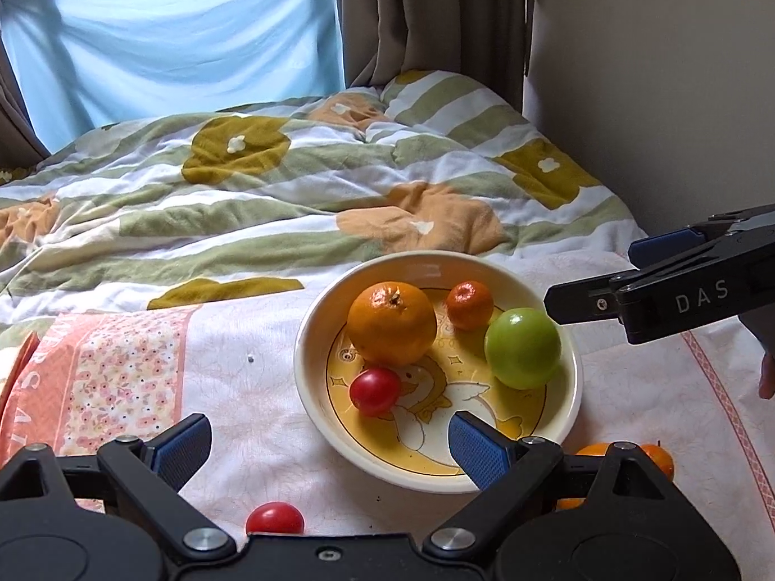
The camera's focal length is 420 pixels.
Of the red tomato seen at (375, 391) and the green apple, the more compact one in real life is the red tomato.
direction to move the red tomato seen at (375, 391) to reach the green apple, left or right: right
